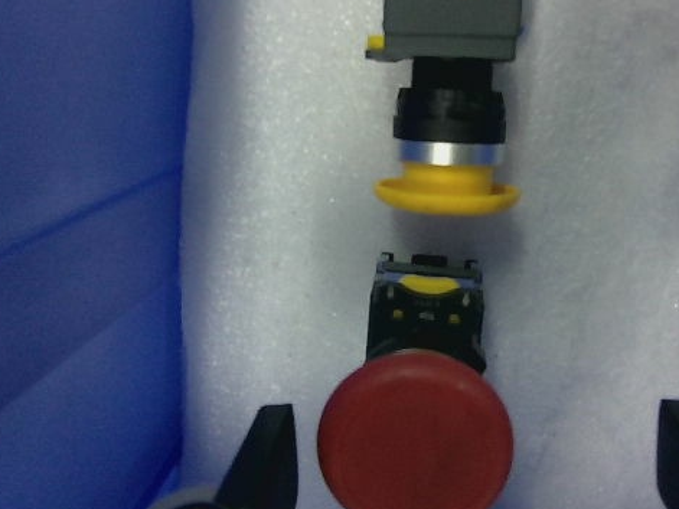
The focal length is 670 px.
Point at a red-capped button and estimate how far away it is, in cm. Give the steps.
Location: (414, 437)
Edges: (319, 440), (512, 440)
Size in the image = 512 - 319 = 193 px
Real size ≈ 3.7 cm
Depth = focal length * real size / size in the image = 670 * 3.7 / 193 = 12.8 cm
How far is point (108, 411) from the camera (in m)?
0.174
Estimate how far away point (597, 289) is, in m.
0.201
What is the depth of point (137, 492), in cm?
19.7
